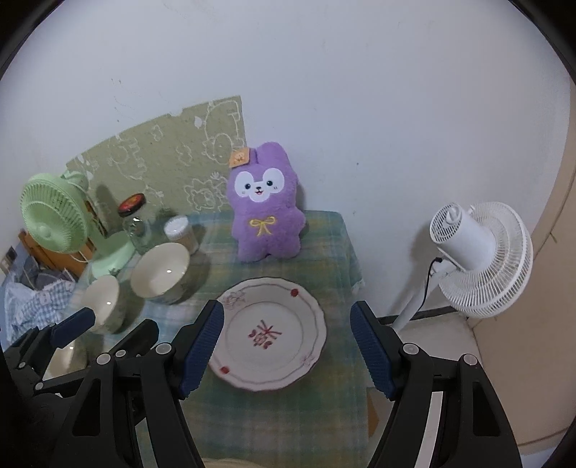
Relative to the camera, the purple plush toy at pixel (269, 223) sits at a depth of 38 centimeters.
In reality, the purple plush toy at pixel (269, 223) is 12 centimeters wide.
Measured from the camera, the white fan at pixel (471, 278) is 37 centimeters away.
